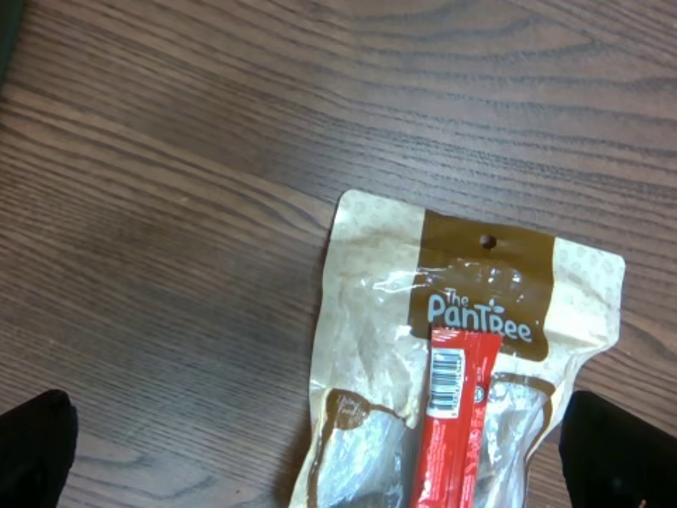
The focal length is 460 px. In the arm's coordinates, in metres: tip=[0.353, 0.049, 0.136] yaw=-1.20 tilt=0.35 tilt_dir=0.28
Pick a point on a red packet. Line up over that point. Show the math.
Red packet: pixel (466, 350)
Going straight down, the gripper lands at: (300, 289)
Gap right in the image ≈ 0.078 m
Gap up in the image ≈ -0.024 m
Image right, in the arm's axes = (cos(yaw), sin(yaw)) = (cos(-1.20), sin(-1.20)) = (0.362, -0.932)
Image up, in the arm's axes = (-sin(yaw), cos(yaw)) = (0.932, 0.362)
Move = gap right × image right + gap up × image up = 0.078 × (0.362, -0.932) + (-0.024) × (0.932, 0.362) = (0.006, -0.081) m
Goal = tip + move = (0.353, 0.049) + (0.006, -0.081) = (0.359, -0.032) m
Distance to move = √(0.006² + (-0.081)²) = 0.081 m
Lined up already (within 0.02 m)? 0.081 ≥ 0.02, so no
